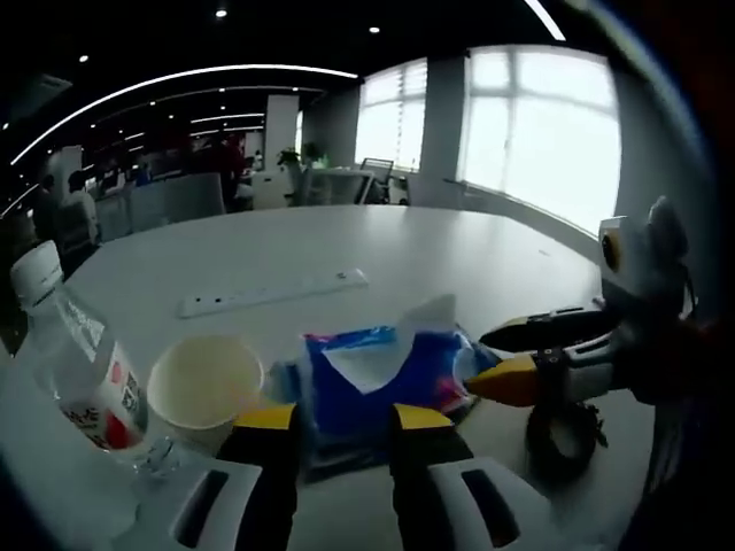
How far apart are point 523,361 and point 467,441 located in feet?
0.299

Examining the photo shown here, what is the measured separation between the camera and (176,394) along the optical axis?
4.57 inches

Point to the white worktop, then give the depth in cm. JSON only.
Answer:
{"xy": [346, 253], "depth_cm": 45.3}

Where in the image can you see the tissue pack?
[373, 373]

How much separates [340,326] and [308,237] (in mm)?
297

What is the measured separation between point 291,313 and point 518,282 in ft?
1.319

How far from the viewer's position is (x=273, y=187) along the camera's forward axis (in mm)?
2636

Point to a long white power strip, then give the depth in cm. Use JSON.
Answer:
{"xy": [275, 293], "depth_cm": 33.1}

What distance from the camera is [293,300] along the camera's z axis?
32.1cm

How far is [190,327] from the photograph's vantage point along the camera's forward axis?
0.844ft

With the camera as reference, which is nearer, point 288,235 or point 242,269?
point 242,269

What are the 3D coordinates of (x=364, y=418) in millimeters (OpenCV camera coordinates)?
(5, 89, 151)

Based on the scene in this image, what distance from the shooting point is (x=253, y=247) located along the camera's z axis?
469mm

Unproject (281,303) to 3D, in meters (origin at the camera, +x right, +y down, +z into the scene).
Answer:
(-0.100, 0.019, 0.312)

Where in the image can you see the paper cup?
(204, 385)

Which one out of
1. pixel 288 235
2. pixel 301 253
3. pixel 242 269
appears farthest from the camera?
pixel 288 235

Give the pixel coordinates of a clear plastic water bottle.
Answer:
(71,367)

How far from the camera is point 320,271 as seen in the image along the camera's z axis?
389 millimetres

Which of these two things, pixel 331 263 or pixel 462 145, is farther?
pixel 462 145

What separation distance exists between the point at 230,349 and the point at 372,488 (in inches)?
5.56

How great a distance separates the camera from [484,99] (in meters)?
1.717

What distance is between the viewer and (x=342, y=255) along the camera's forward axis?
44.1cm

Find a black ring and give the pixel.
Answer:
[558, 432]
